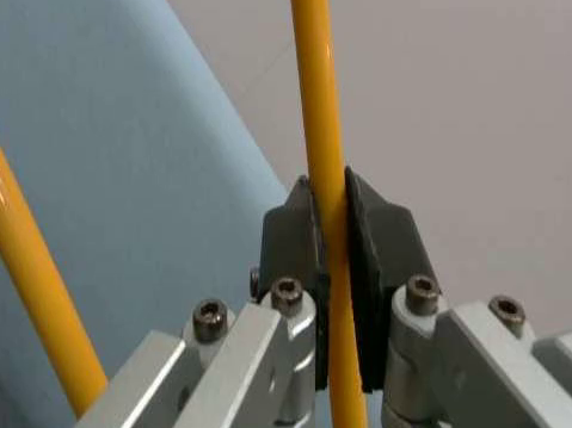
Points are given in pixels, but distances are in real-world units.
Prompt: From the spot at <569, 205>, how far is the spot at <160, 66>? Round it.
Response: roughly 25 in

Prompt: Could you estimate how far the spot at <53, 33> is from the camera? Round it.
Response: roughly 19 in

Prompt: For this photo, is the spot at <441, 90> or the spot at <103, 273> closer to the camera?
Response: the spot at <103, 273>

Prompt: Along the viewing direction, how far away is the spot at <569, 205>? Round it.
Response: roughly 23 in

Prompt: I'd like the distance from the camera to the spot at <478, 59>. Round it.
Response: roughly 23 in

